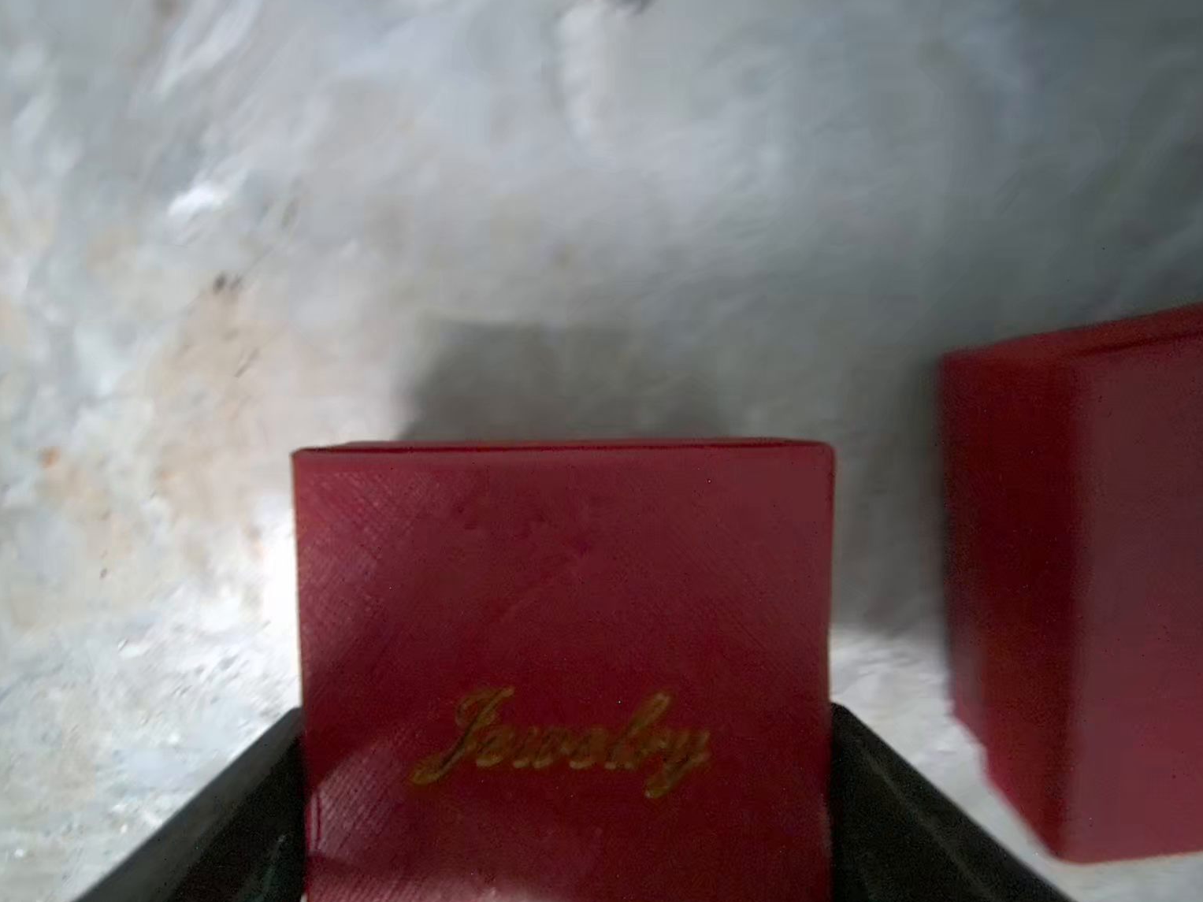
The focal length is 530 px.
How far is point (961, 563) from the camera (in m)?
0.11
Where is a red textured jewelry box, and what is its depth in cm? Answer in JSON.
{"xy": [564, 611], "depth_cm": 7.5}
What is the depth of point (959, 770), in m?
0.13
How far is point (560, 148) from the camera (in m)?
0.10
